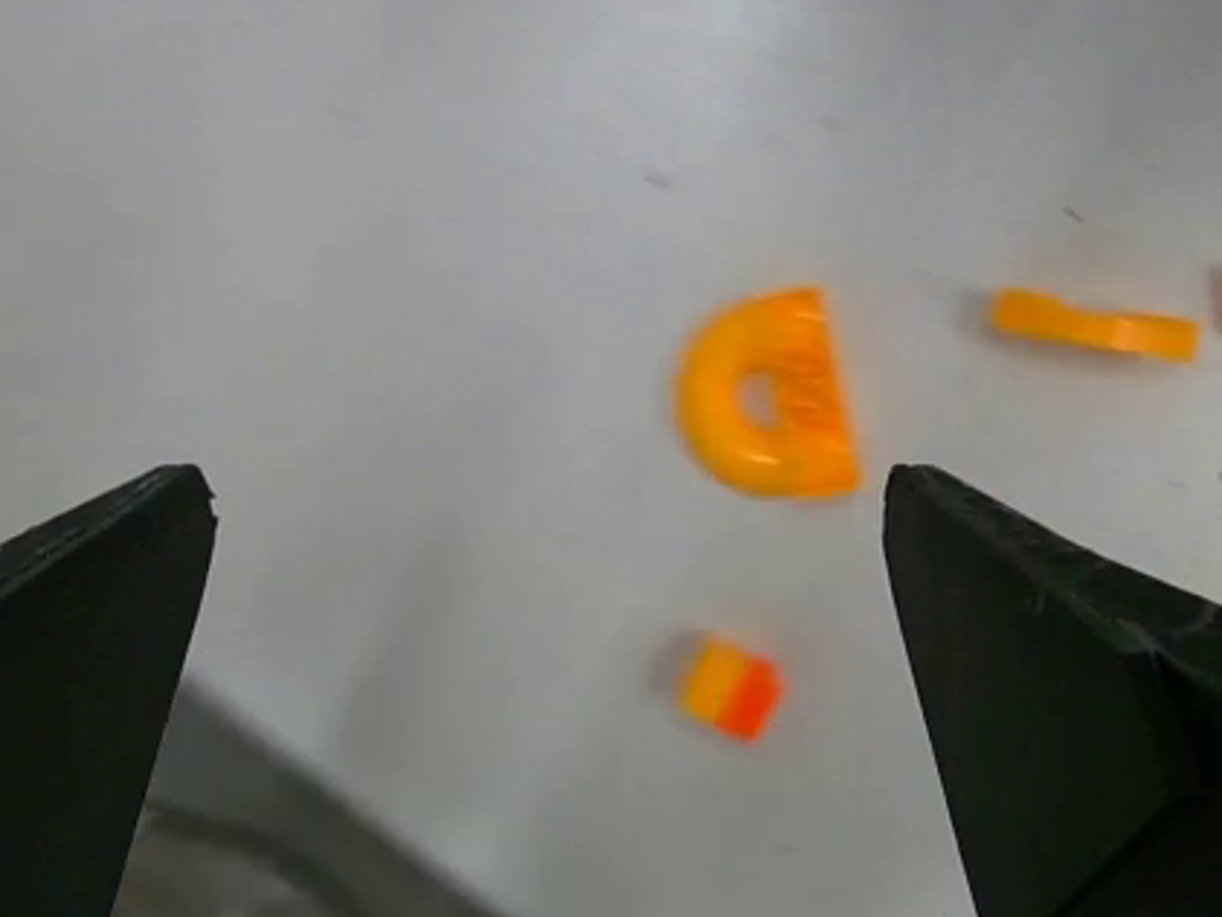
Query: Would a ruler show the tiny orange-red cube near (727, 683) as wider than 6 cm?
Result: no
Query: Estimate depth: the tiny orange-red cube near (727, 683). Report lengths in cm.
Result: ~25.8 cm
